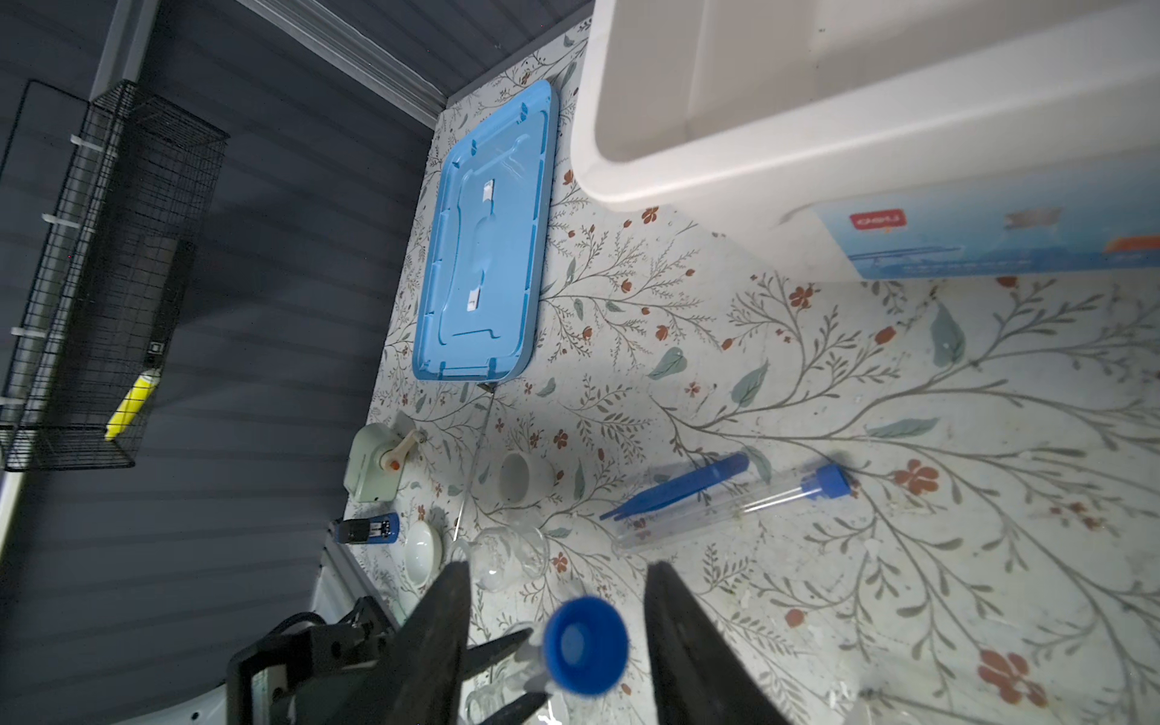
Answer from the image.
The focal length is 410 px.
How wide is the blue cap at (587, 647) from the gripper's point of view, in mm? about 16mm
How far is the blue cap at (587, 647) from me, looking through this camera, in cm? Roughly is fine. about 7cm
